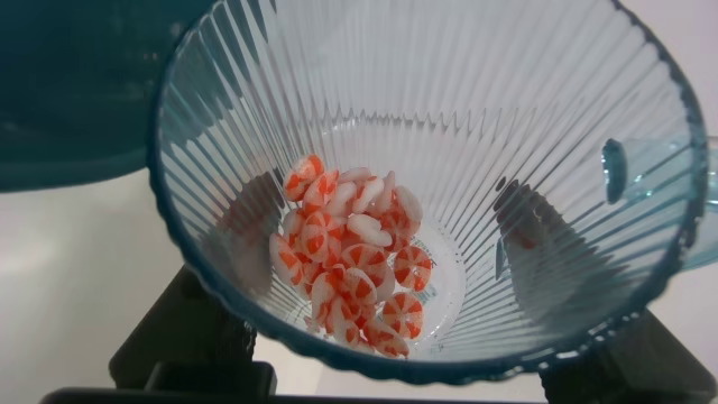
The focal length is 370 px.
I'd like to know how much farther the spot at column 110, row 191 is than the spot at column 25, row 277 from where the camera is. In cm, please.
3.2cm
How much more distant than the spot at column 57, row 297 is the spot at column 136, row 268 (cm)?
3.9cm
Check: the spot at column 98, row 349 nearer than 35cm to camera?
yes
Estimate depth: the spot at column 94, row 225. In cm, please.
16.6cm
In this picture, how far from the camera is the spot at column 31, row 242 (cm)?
14.1cm
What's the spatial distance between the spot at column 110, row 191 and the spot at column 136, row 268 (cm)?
4.5cm
